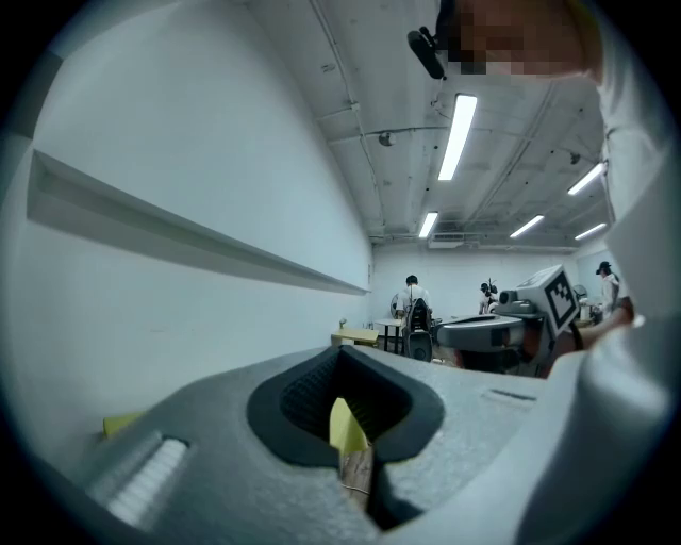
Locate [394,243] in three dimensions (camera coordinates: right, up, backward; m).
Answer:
(1.646, 0.828, -4.761)

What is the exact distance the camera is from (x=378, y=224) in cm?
362.8

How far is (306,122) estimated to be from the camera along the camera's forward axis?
116.4 cm

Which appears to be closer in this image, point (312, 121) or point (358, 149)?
point (312, 121)

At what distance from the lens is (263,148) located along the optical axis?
74.6 cm

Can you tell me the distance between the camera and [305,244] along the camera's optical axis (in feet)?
4.048

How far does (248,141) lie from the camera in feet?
2.087

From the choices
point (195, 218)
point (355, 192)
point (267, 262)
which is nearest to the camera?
point (195, 218)

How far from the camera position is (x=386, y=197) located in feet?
9.594

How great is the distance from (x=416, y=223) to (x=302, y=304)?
11.560 feet

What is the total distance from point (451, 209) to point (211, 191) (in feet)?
13.707

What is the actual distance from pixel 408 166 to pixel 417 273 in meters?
3.056

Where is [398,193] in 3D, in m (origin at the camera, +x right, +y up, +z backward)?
(1.095, 1.460, -2.778)

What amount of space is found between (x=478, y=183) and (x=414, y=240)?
2.461 meters

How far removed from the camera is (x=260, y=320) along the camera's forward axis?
951 mm

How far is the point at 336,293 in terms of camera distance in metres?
2.250

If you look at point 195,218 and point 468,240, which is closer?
point 195,218
